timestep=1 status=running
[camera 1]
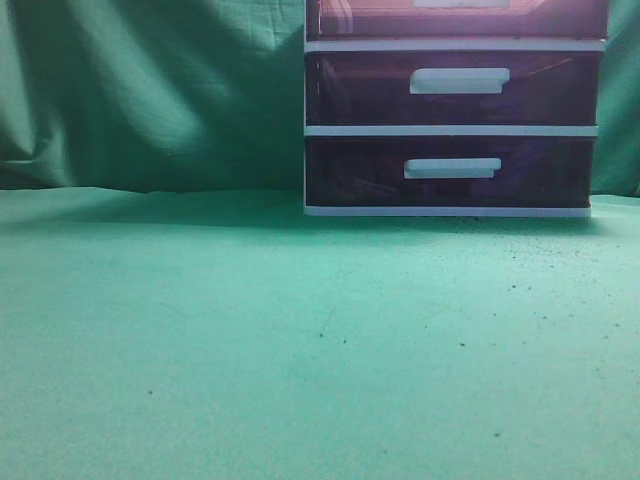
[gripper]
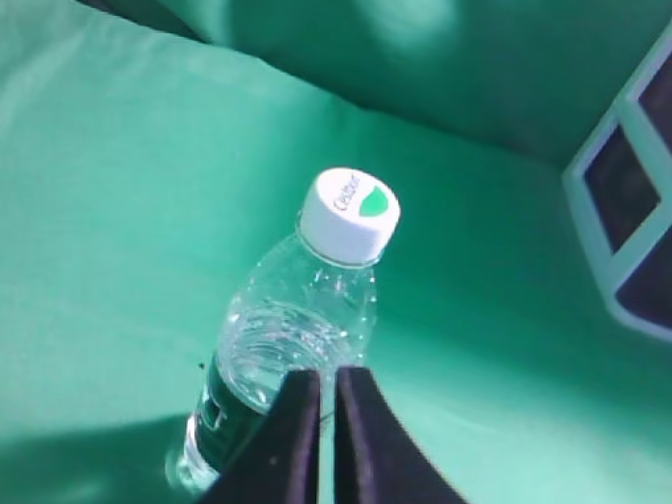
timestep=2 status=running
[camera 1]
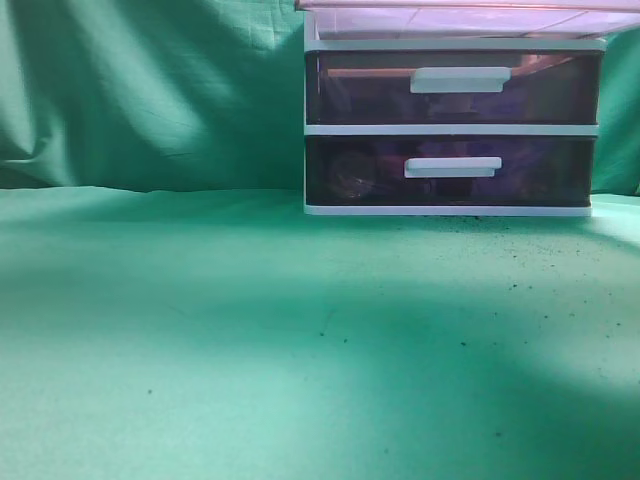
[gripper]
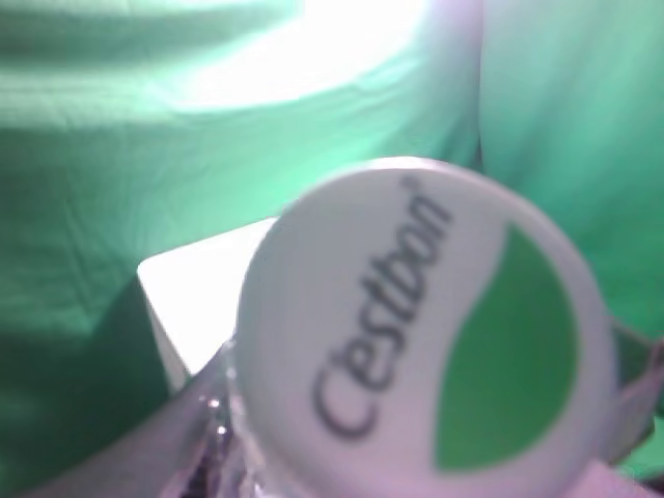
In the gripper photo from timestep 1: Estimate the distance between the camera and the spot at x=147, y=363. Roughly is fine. 367 mm
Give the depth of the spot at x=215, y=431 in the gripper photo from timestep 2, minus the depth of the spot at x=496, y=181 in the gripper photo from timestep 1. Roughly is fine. -584 mm
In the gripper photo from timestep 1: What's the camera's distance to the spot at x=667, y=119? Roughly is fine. 569 mm
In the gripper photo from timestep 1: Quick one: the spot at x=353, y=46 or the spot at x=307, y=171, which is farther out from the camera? The spot at x=353, y=46
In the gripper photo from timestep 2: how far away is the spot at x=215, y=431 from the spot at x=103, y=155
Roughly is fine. 530 mm
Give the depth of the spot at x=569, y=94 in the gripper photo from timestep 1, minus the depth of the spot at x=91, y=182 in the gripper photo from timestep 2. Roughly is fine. 125 mm
